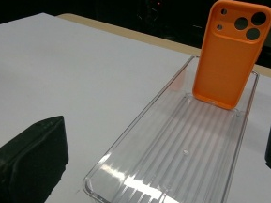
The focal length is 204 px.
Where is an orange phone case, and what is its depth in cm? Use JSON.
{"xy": [231, 53], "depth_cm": 28.3}
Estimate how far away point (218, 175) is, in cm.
24.2
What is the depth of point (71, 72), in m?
0.40
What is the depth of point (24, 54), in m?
0.44
